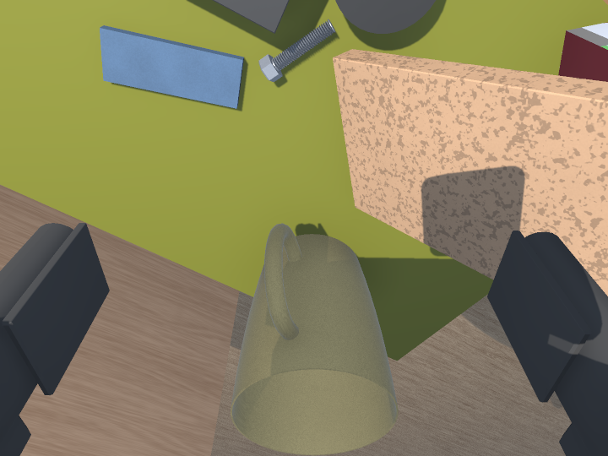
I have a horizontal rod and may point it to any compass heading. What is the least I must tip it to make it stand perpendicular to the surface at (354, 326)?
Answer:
Approximately 2 degrees
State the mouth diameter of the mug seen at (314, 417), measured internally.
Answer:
Approximately 9.6cm
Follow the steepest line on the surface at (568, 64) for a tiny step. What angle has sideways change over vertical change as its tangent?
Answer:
Approximately 0 degrees
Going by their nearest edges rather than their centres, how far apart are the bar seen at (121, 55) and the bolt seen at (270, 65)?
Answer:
Approximately 0.9cm
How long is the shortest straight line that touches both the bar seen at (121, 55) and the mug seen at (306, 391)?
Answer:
Approximately 7.5cm
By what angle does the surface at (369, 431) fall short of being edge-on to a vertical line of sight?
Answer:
Approximately 1 degree
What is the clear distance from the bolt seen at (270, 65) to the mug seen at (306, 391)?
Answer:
Approximately 8.5cm
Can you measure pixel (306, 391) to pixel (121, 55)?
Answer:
Approximately 25.3cm
